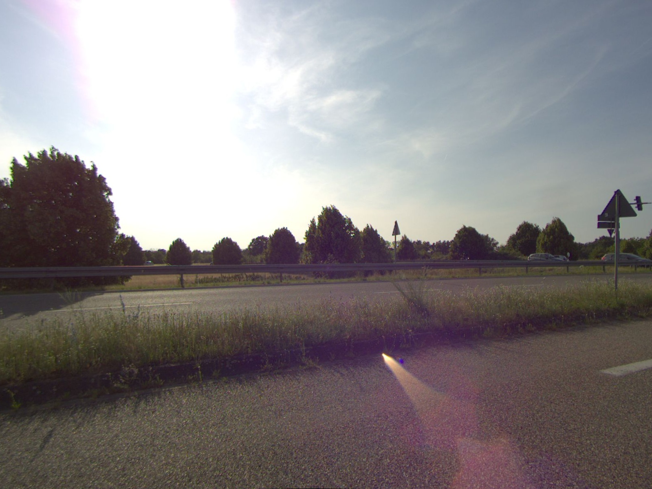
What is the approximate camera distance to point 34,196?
16.9m

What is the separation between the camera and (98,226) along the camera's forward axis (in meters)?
15.8

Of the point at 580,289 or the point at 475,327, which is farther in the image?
the point at 580,289

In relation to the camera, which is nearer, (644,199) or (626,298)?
(626,298)

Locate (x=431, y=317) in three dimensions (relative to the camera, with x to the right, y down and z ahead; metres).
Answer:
(1.78, 1.19, 6.84)

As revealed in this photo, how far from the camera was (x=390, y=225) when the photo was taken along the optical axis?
828 inches

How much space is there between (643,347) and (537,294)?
3.00 metres

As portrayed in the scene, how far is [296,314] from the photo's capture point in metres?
5.99

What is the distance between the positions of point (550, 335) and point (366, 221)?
3450 centimetres

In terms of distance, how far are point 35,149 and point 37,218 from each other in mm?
4045

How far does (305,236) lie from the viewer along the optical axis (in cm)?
2916

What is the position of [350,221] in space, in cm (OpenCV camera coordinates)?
(184, -166, 3005)

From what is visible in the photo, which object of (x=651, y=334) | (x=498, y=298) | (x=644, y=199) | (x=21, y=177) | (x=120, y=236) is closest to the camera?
(x=651, y=334)

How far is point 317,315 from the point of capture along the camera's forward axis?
607 centimetres

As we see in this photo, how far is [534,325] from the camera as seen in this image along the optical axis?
303 inches

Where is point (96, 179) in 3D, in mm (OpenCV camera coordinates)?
(-9764, -2637, 16877)

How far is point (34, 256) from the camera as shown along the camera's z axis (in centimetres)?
1479

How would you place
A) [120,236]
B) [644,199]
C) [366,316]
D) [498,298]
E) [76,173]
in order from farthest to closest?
1. [644,199]
2. [120,236]
3. [76,173]
4. [498,298]
5. [366,316]

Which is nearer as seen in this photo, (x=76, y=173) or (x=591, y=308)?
(x=591, y=308)

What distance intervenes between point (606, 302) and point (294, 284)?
900cm

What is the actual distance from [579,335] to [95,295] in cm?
1104

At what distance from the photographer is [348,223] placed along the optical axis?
30096 mm

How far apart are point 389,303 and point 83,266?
10.9 meters
